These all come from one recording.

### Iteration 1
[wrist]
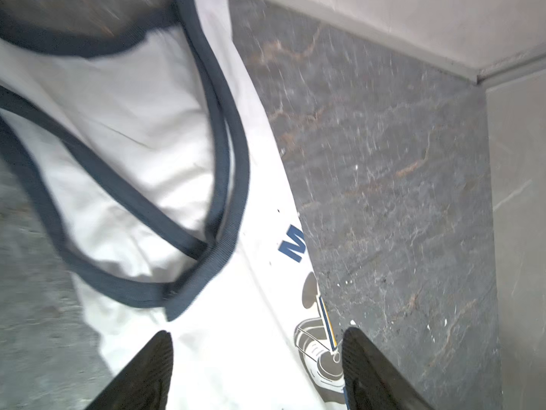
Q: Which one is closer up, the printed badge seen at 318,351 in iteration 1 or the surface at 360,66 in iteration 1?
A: the printed badge seen at 318,351 in iteration 1

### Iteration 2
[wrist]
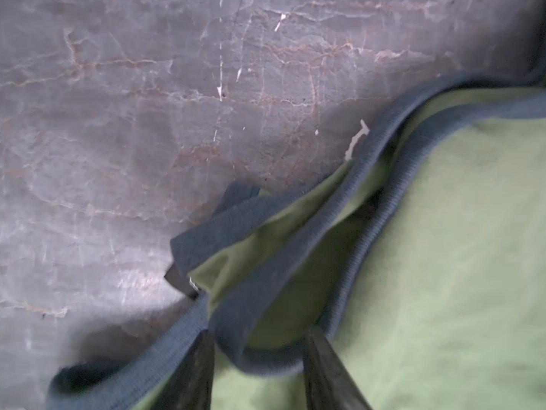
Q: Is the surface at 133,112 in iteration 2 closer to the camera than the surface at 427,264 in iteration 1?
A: yes
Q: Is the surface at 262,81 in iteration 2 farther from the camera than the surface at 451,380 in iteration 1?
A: no
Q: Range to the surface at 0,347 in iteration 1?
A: 15.4 centimetres
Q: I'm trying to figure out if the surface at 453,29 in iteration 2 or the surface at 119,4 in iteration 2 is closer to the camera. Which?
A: the surface at 119,4 in iteration 2
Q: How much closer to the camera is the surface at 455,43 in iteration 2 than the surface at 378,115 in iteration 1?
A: 21.1 centimetres
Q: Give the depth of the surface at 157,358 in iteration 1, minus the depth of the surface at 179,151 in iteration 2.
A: -5.2 centimetres
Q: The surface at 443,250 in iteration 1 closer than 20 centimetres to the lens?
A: no
